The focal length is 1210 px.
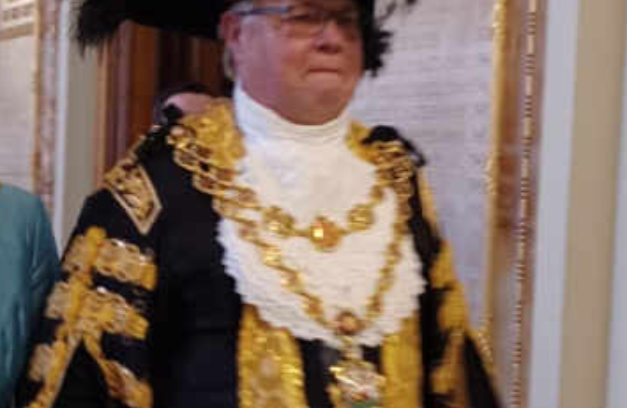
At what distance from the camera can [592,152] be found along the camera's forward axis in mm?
2548

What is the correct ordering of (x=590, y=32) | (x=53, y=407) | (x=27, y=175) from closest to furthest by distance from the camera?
(x=53, y=407)
(x=590, y=32)
(x=27, y=175)

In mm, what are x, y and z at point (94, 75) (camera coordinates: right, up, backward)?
(-935, 550, -5307)

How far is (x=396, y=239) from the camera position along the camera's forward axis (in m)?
1.69

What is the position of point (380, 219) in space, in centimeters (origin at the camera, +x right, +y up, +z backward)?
(9, -2, -170)

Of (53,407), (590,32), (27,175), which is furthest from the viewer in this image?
(27,175)

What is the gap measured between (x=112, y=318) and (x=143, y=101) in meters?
3.69

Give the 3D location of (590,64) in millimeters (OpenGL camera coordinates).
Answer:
(589, 297, -2546)

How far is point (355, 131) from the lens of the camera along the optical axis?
178 centimetres

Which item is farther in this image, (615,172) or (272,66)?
(615,172)

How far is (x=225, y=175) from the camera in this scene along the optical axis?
5.44 ft

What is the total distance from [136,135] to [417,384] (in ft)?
11.8

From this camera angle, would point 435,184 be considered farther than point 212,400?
Yes

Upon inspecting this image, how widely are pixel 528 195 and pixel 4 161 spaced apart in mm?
3850

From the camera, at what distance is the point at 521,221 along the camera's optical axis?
2.68 m

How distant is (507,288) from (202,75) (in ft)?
9.33

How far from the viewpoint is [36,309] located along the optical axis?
1.72 m

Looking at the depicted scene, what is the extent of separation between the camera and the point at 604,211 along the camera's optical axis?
8.42ft

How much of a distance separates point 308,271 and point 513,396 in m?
1.20

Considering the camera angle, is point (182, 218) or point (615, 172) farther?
point (615, 172)

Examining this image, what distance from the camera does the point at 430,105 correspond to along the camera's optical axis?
301 centimetres

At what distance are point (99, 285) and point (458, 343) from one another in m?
0.52

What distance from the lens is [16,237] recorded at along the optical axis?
68.4 inches
